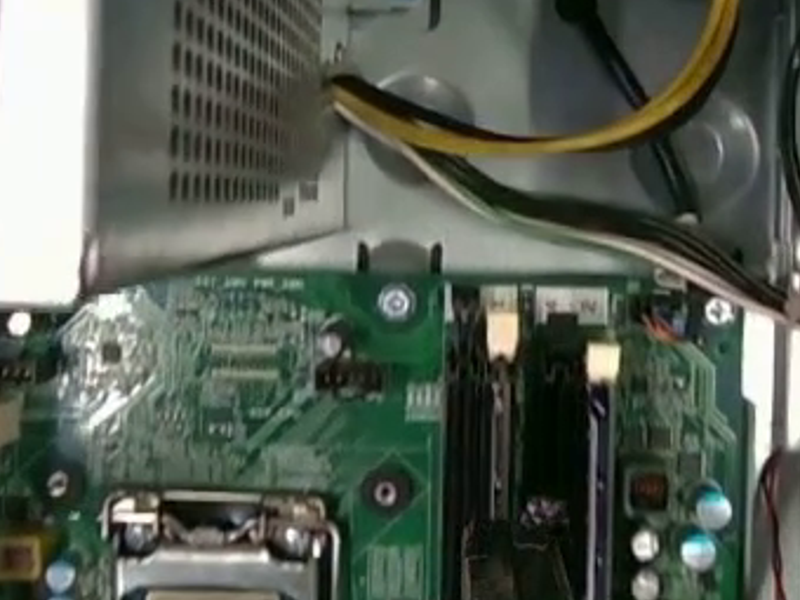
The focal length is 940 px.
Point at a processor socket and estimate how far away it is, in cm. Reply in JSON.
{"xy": [217, 568], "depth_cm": 20.7}
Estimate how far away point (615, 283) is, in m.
0.21
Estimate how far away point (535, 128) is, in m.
0.22
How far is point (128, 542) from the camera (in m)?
0.21
